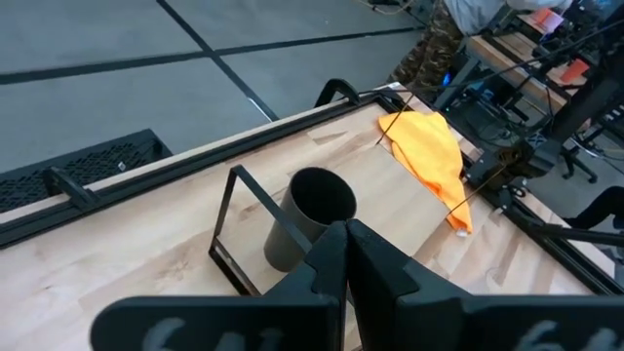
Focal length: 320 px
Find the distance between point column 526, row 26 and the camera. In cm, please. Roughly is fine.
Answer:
214 cm
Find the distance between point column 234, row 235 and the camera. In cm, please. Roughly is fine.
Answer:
41 cm
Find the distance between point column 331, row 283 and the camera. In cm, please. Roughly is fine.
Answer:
6 cm
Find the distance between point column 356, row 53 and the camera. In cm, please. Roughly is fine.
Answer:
319 cm
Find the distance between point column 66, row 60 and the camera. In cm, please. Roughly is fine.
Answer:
166 cm
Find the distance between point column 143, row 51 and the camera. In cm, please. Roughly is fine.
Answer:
194 cm
